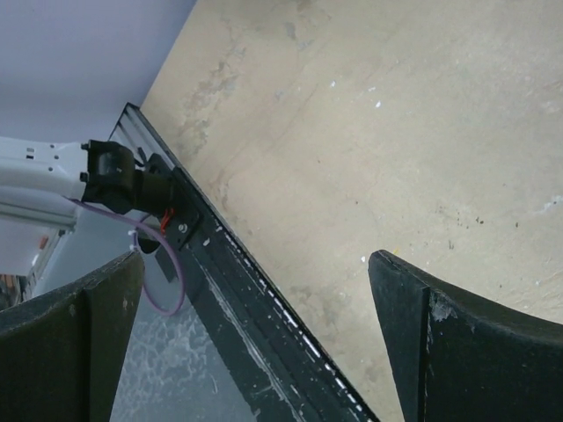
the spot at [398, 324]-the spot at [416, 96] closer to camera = the spot at [398, 324]
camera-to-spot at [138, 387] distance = 22.1 inches
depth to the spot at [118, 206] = 20.8 inches
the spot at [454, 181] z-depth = 13.6 inches
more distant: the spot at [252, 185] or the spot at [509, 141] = the spot at [252, 185]
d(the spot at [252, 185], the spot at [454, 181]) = 9.9 inches
